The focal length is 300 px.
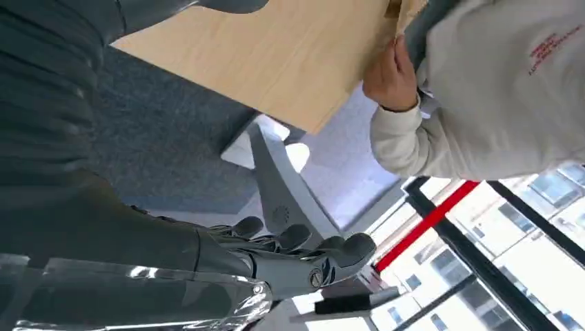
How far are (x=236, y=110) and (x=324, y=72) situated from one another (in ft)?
3.420

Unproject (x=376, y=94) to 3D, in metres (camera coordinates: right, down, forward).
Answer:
(0.157, -0.138, 0.564)

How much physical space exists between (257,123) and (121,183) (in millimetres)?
737

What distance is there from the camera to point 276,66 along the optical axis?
454mm

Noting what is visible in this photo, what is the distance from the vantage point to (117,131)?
1245mm

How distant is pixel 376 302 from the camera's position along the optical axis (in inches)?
41.22

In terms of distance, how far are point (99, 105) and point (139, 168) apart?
0.401 m

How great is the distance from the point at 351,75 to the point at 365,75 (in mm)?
33

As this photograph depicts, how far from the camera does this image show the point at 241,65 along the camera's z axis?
0.421 meters

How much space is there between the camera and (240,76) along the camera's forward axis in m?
0.432

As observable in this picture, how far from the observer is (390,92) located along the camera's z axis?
0.547 m

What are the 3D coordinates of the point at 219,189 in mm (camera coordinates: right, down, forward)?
(-466, 135, 1879)

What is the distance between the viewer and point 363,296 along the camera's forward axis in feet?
3.496

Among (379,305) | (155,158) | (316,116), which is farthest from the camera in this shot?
(155,158)

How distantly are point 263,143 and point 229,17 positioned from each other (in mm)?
1166

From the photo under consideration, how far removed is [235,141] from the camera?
5.201 ft

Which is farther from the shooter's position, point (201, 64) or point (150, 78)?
point (150, 78)

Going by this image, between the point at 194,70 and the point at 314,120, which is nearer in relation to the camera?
the point at 194,70

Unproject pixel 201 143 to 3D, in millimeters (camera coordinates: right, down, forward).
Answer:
(-472, -124, 1532)

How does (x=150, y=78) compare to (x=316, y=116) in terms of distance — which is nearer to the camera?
(x=316, y=116)

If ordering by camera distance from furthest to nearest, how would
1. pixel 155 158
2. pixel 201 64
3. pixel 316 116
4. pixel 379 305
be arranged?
pixel 155 158, pixel 379 305, pixel 316 116, pixel 201 64

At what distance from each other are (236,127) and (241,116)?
67 mm

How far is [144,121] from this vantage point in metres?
1.273
